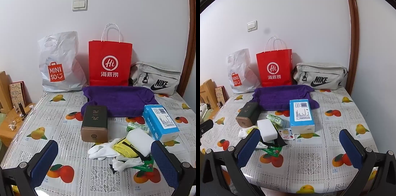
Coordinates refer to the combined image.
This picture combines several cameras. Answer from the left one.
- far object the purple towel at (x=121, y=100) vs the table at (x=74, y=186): purple towel
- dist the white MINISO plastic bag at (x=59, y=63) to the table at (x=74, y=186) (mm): 495
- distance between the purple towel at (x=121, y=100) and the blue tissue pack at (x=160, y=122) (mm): 240
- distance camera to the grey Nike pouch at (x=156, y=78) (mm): 581
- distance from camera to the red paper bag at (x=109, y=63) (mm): 574
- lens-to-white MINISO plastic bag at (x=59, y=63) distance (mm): 494
